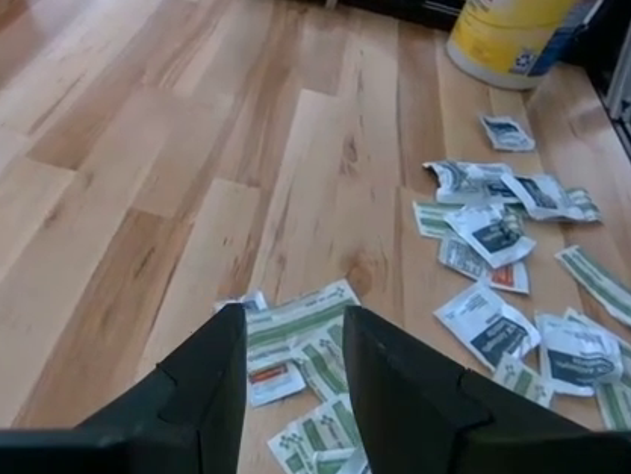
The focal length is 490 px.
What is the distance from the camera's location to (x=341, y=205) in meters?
0.355

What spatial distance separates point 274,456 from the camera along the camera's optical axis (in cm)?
22.7

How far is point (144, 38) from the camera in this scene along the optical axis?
43.9cm

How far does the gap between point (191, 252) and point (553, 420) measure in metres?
0.252

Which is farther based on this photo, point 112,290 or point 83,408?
point 112,290

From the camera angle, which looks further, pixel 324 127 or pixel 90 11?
pixel 90 11

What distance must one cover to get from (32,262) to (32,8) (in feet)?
0.992

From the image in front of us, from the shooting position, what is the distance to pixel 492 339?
30.5 centimetres

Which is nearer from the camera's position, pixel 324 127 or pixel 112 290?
pixel 112 290

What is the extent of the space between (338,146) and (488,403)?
1.134ft

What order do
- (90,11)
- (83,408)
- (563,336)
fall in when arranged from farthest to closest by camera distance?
(90,11) → (563,336) → (83,408)

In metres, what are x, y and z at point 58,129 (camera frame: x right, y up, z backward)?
(-0.185, 0.078, -0.334)

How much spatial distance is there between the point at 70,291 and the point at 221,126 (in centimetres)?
18.3

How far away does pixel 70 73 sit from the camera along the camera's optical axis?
0.379 meters

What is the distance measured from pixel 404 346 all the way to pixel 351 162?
12.39 inches

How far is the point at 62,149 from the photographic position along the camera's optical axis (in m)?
0.322

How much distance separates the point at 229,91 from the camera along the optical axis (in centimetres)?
41.4

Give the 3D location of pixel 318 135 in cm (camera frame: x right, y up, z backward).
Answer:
(0.1, 8.2, -40.3)

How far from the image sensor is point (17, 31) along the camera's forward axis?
0.400m

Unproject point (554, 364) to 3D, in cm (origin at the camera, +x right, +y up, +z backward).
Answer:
(13.9, -7.5, -30.5)

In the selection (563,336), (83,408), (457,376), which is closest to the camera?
(457,376)

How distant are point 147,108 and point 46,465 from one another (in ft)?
1.243

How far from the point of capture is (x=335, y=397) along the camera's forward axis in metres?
0.254
